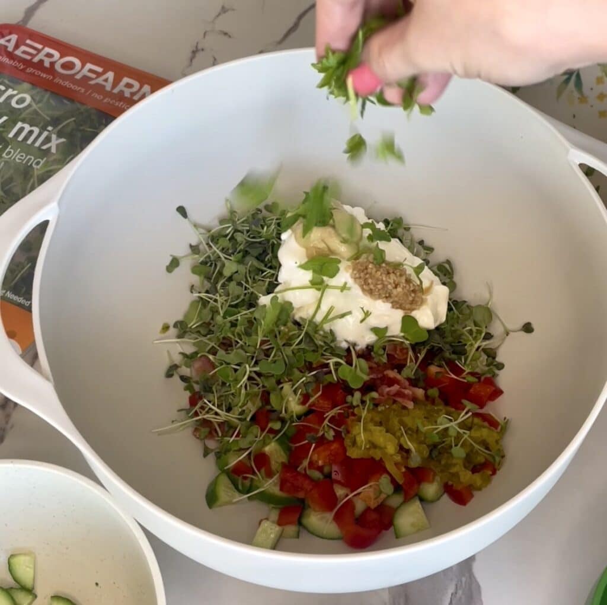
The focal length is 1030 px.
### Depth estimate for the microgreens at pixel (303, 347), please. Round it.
I'd say 50 cm.

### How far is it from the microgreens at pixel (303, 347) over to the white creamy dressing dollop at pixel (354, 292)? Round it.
I'd say 4 cm.

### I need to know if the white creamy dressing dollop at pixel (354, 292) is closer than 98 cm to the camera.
Yes.

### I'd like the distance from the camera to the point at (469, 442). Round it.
About 47 cm from the camera.

